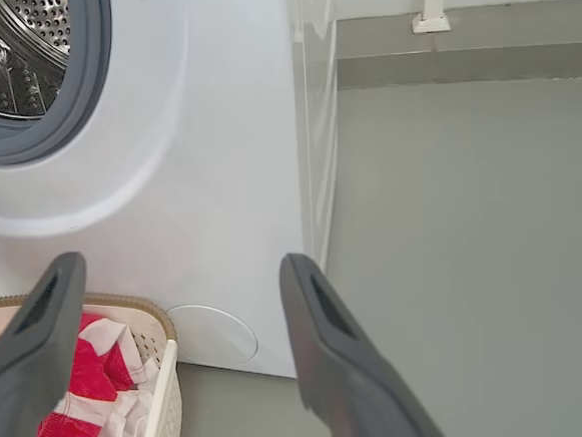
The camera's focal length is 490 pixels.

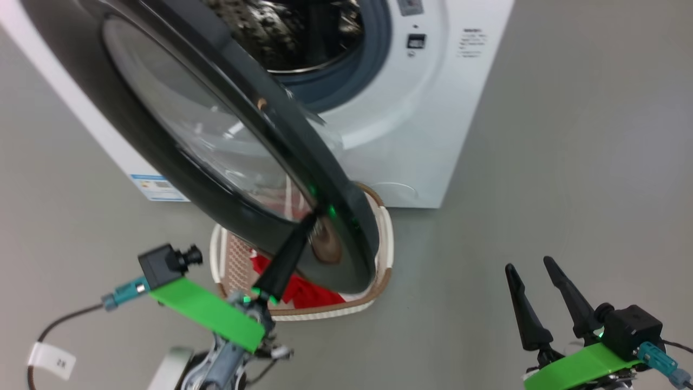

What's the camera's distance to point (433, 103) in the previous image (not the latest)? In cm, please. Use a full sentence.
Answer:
Point (433, 103) in the previous image (not the latest) appears at a camera distance of 101.9 centimetres.
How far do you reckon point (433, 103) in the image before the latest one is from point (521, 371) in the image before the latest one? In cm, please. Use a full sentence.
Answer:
The distance separating point (433, 103) in the image before the latest one and point (521, 371) in the image before the latest one is roughly 57.6 centimetres.
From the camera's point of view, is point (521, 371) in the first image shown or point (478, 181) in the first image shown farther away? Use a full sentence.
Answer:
Seen from the camera, of point (478, 181) in the first image shown and point (521, 371) in the first image shown the further one is point (478, 181) in the first image shown.
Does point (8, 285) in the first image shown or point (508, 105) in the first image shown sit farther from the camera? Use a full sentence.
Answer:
As for point (8, 285) in the first image shown and point (508, 105) in the first image shown, the farther away is point (508, 105) in the first image shown.
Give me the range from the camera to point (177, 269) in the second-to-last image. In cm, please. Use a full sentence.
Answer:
The camera sees point (177, 269) in the second-to-last image at a depth of 46.7 centimetres.
